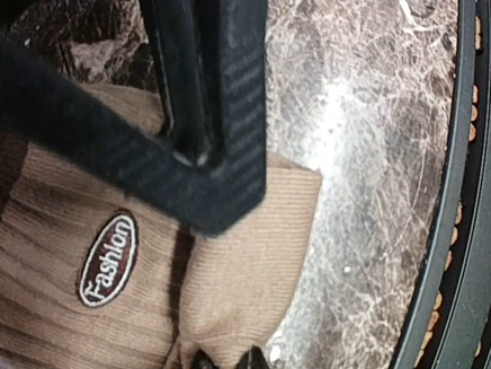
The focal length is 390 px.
> Which gripper side, left or right, should face away from the tan-brown ribbed sock @ [55, 274] for a sideways push, as the camera sees it?
right
> In a 1x2 grid whose cells are indexed by increasing x, which cell contains the tan-brown ribbed sock @ [55, 274], column 0 or column 1?
column 0
> If the small oval label @ [113, 253] is the target, which direction of camera turn would correct the aim, right or left?
left
